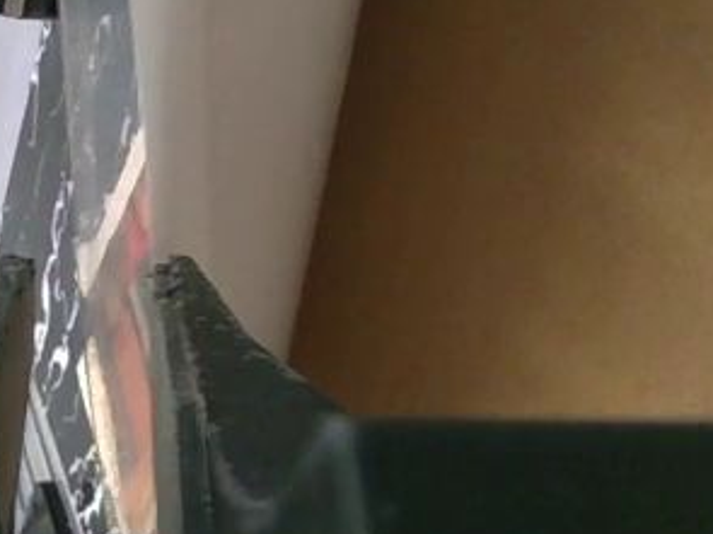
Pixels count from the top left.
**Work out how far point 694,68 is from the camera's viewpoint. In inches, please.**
About 8.9in from the camera.

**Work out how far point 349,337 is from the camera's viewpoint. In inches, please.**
About 12.8in from the camera.

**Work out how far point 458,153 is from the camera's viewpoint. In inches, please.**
About 11.2in from the camera.

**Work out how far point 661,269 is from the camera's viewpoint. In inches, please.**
About 9.2in from the camera.

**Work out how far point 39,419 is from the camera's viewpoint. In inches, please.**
About 22.9in from the camera.

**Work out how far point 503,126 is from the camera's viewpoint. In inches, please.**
About 10.7in from the camera.

